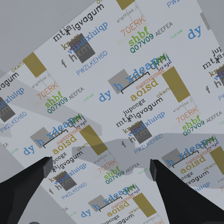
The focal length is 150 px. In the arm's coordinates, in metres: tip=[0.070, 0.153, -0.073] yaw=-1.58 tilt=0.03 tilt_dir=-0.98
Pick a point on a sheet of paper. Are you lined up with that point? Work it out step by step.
Sheet of paper: pixel (120, 109)
Where the gripper would land: (102, 151)
Offset right in the image ≈ 0.017 m
Offset up in the image ≈ 0.042 m
Image right, in the arm's axes = (cos(yaw), sin(yaw)) = (cos(-1.58), sin(-1.58)) = (-0.009, -1.000)
Image up, in the arm's axes = (-sin(yaw), cos(yaw)) = (1.000, -0.009)
Move = offset right * image right + offset up * image up = 0.017 * (-0.009, -1.000) + 0.042 * (1.000, -0.009) = (0.042, -0.017) m
Target = tip + move = (0.070, 0.153) + (0.042, -0.017) = (0.112, 0.136) m
Distance to move = sqrt(0.042^2 + (-0.017)^2) = 0.045 m
Lined up (within 0.02 m)? 0.045 >= 0.02, so no
